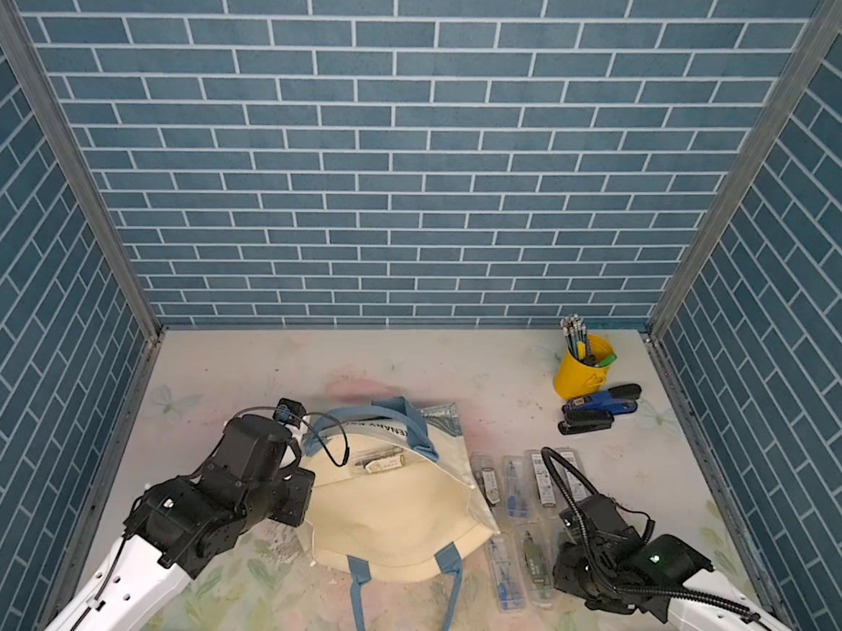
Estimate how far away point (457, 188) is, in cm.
100.6
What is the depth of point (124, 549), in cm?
45.5
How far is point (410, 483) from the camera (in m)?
0.977
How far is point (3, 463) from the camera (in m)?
0.782
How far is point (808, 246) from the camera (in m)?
0.843
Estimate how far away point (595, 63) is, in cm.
83.9
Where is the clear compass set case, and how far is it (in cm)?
(483, 466), 99.7 cm
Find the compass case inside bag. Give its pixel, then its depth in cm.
(378, 465), 97.0 cm
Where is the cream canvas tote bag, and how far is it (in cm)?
(398, 497), 96.6 cm
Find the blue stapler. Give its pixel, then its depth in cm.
(623, 398), 107.2 cm
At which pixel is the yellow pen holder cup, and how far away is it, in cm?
(574, 379), 104.6 cm
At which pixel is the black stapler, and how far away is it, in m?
(576, 420), 1.048 m
